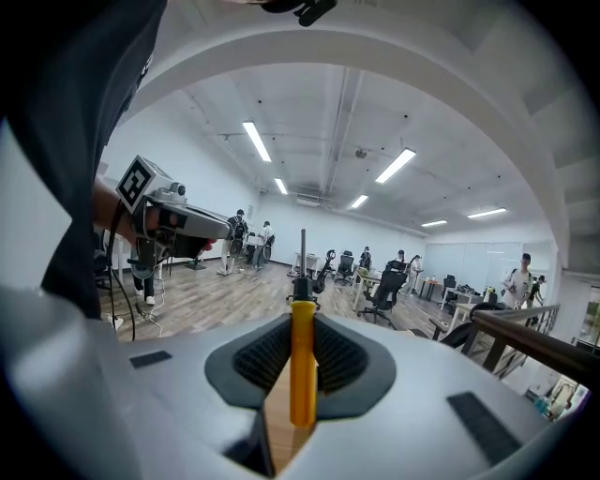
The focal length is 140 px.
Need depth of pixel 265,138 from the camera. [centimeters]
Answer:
288.4 centimeters.
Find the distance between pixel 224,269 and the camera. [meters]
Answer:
3.072 meters.
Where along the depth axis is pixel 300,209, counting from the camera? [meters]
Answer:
5.602 meters.
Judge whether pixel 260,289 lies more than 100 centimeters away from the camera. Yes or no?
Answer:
Yes.
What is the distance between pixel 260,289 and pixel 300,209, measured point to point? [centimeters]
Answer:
369.1 centimeters.
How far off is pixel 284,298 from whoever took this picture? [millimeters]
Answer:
2668 millimeters.
